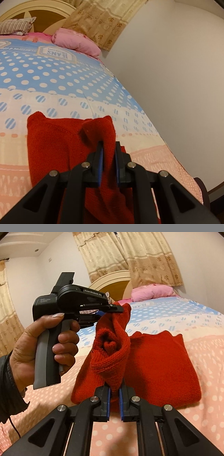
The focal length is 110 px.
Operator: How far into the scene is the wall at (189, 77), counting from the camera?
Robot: 105.7 cm.
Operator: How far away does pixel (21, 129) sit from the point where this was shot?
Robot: 16.7 cm.
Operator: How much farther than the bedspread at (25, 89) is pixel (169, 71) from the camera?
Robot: 102.6 cm.
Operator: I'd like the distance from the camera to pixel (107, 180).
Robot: 8.9 cm.
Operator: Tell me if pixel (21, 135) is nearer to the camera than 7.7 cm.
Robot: No.
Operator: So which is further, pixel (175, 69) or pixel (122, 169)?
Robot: Pixel (175, 69).
